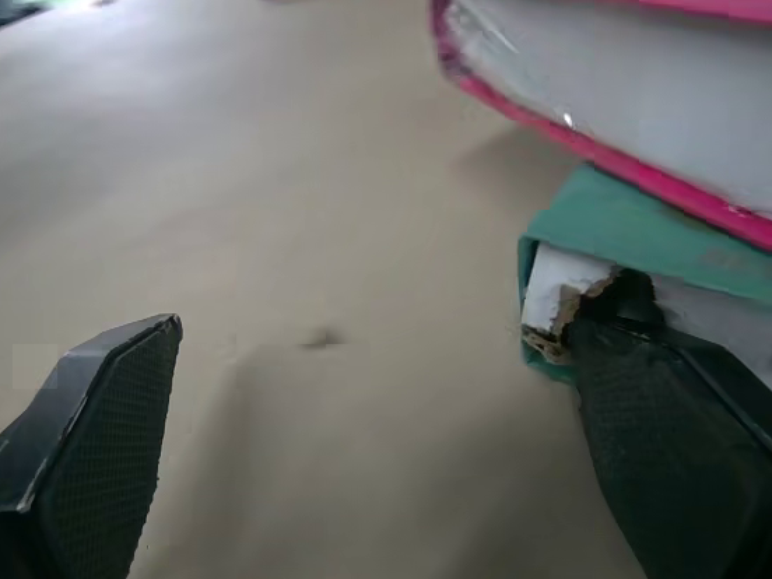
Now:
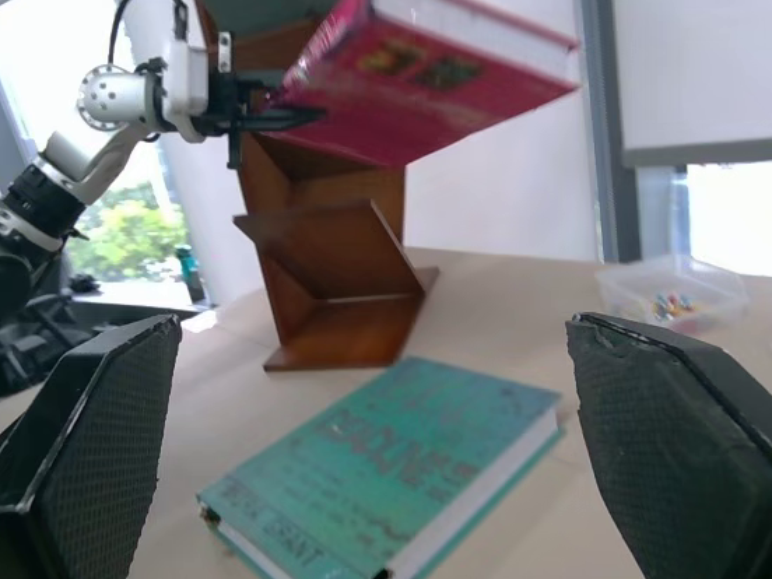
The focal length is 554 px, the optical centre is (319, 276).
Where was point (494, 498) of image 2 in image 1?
out of view
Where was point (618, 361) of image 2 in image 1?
on the gripper
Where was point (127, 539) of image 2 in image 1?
on the gripper
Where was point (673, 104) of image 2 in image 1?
out of view
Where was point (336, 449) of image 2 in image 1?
hidden
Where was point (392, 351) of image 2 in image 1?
out of view
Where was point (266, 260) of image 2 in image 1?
out of view
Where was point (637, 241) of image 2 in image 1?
out of view
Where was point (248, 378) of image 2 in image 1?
[225, 10]
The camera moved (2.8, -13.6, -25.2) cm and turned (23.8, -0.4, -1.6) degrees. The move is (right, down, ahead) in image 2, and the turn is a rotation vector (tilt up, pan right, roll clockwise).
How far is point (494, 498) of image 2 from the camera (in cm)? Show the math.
In image 1: out of view, so can't triangulate
Estimated depth ≈ 37.1 cm
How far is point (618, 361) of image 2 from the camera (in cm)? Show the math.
In image 1: it moves with the camera, so can't triangulate
Estimated depth ≈ 8.3 cm
